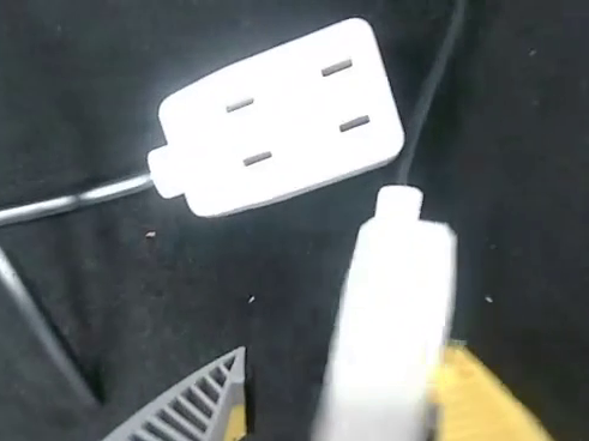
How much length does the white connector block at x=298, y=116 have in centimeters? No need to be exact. Somewhere around 6 cm.
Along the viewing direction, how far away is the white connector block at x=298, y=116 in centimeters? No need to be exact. Roughly 12 cm.
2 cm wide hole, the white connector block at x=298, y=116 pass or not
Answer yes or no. No
